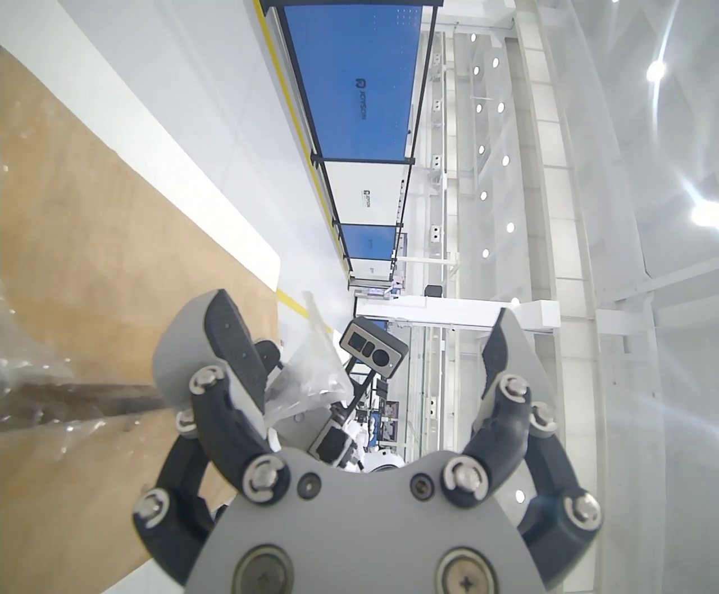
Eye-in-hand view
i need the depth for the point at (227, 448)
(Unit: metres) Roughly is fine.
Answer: Close to 0.06 m.
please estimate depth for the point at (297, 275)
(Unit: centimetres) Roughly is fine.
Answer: Roughly 287 cm.
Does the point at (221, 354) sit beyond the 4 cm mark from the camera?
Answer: Yes.
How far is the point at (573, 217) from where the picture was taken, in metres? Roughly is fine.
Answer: I'd estimate 4.76 m.
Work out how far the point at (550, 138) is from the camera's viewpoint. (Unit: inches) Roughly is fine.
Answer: Estimated at 197 in.
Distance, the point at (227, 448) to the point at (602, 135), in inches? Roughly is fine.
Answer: About 250 in, straight-line.
